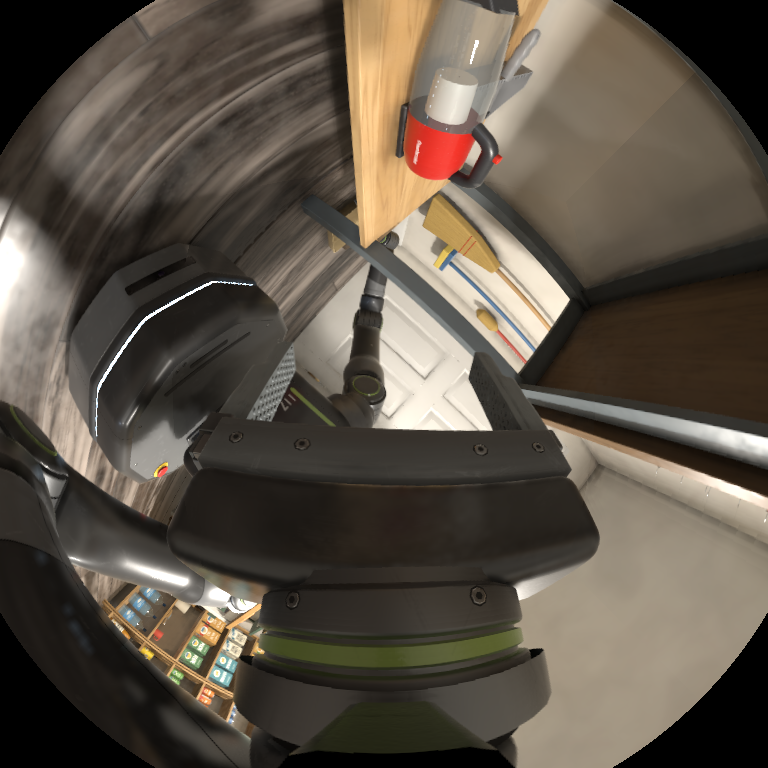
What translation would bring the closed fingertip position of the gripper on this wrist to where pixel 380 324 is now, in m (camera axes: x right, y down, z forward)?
(-0.011, -0.177, 0.689)

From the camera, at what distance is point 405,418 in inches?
65.46

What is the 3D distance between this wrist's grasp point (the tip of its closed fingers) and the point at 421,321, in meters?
1.526

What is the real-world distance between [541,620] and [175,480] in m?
2.632

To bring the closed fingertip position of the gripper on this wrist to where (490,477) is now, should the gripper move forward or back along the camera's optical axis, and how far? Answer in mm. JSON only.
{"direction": "back", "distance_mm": 99}

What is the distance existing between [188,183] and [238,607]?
69.1 centimetres

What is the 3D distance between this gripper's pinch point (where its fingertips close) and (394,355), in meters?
1.479

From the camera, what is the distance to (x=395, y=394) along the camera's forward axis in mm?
1653

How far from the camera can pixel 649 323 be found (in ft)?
1.299

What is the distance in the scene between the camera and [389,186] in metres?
0.438

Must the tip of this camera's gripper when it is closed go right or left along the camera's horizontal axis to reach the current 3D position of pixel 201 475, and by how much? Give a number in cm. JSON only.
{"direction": "left", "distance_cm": 4.7}

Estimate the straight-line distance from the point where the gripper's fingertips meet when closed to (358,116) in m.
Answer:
0.318

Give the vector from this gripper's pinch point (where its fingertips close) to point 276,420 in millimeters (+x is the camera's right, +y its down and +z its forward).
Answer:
(-185, 77, 271)

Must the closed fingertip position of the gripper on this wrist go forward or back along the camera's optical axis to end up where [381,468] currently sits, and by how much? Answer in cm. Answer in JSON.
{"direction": "back", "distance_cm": 9.8}

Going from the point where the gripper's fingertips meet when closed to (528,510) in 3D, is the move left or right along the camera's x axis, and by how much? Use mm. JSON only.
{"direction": "right", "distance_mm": 35}

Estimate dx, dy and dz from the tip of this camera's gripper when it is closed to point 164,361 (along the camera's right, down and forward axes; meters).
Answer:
(-0.296, -0.016, 0.114)

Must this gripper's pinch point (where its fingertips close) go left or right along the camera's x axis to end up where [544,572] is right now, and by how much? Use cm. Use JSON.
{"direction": "right", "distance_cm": 3.7}

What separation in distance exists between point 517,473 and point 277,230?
82.0 centimetres

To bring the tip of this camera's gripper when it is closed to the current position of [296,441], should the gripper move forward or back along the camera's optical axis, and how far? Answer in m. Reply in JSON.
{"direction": "back", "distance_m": 0.092}

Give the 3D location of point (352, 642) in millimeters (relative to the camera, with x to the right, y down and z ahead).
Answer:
(-5, 40, 28)
